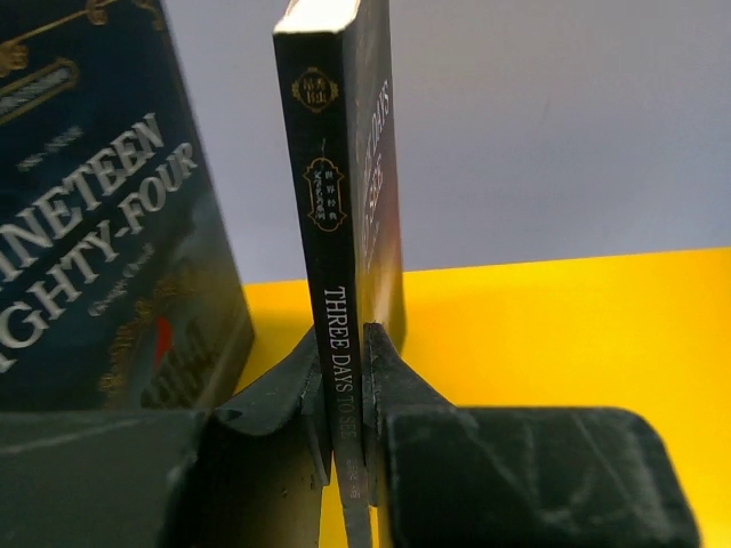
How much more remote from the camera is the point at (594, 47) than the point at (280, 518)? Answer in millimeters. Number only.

307

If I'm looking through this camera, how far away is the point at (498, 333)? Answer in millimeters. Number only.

296

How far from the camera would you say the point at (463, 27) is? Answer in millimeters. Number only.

353

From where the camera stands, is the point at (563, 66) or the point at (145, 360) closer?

point at (145, 360)

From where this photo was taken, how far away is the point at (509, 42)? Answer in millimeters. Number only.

363

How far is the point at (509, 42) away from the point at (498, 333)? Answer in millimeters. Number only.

241

